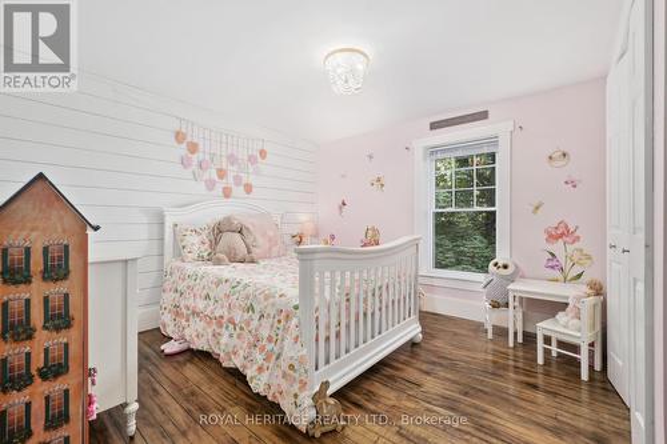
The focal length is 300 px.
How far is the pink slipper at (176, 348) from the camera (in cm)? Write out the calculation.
Opposite edges: (161, 350), (188, 344)
Physical size across the line of sight ≈ 22.6 cm
Size in the image = √((188 − 161)² + (350 − 344)²) = 28 px
Depth = focal length × physical size / size in the image = 300 × 22.6 / 28 = 242.1 cm
